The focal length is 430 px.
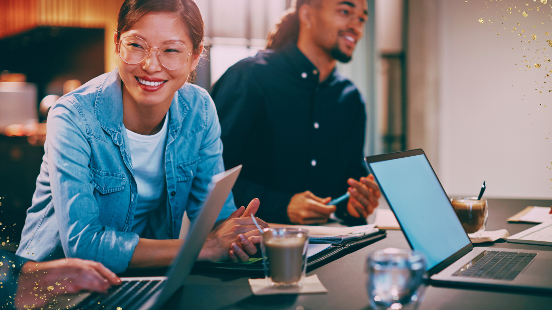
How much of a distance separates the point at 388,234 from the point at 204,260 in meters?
0.54

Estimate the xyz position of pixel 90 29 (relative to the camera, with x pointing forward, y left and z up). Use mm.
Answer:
(3744, 1620, 1099)

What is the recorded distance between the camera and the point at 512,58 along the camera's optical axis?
156 inches

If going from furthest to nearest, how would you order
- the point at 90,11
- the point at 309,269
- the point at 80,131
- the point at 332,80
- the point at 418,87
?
the point at 418,87, the point at 90,11, the point at 332,80, the point at 80,131, the point at 309,269

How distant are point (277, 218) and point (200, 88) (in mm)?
543

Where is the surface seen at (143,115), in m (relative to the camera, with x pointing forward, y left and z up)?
(1.18, 0.36, 0.11)

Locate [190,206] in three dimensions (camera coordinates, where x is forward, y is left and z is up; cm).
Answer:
(130, 26, -16)

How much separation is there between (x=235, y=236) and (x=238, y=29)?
10.9 feet

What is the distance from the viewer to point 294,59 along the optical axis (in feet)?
6.76

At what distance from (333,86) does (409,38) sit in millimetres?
3079

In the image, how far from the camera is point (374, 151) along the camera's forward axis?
14.9 ft

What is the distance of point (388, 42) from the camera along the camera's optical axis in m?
4.97

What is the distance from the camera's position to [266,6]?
4.08 meters

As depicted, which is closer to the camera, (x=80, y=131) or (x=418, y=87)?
(x=80, y=131)

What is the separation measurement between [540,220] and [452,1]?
12.3ft

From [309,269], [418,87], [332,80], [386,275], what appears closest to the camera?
[386,275]

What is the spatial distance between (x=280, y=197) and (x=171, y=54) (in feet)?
2.32

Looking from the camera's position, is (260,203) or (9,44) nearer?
(260,203)

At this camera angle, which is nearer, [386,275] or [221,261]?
[386,275]

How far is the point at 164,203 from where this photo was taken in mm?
1247

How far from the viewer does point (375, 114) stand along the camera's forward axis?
4609 millimetres

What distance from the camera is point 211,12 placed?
3828 mm

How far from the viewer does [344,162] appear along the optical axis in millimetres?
2084
